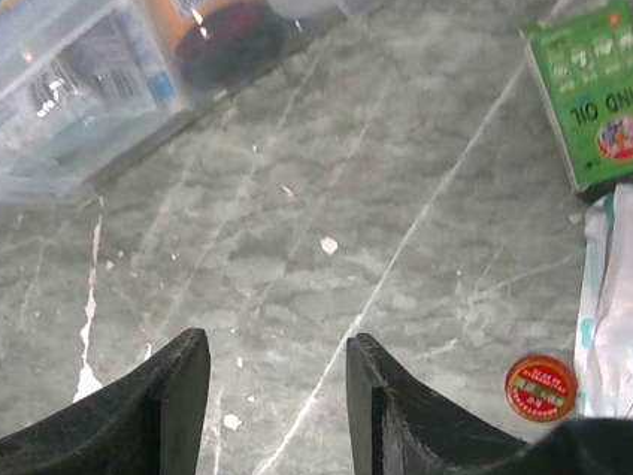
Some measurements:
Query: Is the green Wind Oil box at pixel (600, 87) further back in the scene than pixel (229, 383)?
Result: No.
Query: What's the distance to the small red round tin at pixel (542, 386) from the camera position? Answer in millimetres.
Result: 224
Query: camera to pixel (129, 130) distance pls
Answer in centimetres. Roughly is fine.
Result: 25
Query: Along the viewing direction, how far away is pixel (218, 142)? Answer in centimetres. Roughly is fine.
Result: 27
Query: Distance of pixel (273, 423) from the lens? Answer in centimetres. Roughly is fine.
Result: 26
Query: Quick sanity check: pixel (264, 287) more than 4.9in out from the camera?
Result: Yes.
